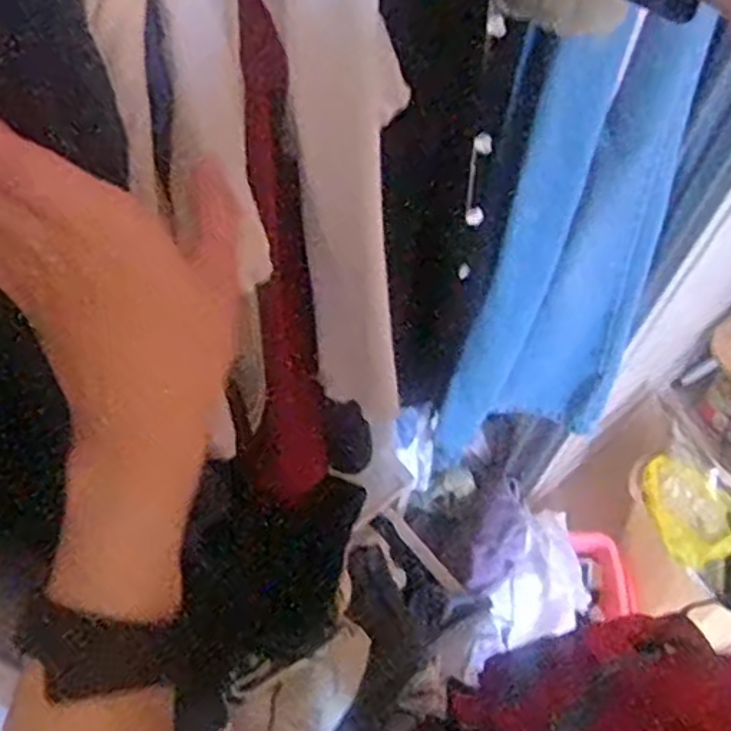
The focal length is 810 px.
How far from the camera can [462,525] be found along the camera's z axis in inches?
53.05

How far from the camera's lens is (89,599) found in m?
0.299

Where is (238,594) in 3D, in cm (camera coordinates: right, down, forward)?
(-14.9, 27.0, 96.1)

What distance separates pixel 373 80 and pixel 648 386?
1148 millimetres

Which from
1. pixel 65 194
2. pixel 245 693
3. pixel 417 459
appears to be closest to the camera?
pixel 65 194

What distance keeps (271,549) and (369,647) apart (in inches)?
6.65

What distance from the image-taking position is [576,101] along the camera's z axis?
2.008ft

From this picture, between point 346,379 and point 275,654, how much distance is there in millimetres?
422

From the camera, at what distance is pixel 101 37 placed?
0.292m

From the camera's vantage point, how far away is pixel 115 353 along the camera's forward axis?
312 millimetres

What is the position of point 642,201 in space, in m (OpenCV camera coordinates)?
(0.262, -0.154, 0.761)

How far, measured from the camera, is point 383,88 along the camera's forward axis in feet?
1.515

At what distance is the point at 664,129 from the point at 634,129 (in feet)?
0.081

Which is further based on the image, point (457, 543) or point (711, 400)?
point (711, 400)

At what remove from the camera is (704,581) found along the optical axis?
1.269m

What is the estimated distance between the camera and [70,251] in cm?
29.9

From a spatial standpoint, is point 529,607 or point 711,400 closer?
point 529,607

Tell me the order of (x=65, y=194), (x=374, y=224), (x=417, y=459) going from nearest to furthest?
1. (x=65, y=194)
2. (x=374, y=224)
3. (x=417, y=459)

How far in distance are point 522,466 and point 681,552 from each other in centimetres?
29.0

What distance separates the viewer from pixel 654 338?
141.5cm

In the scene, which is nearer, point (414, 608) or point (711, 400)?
point (414, 608)

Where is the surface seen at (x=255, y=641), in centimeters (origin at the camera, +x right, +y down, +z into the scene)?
(-12.9, 32.6, 95.8)

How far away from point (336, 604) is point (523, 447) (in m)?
0.501
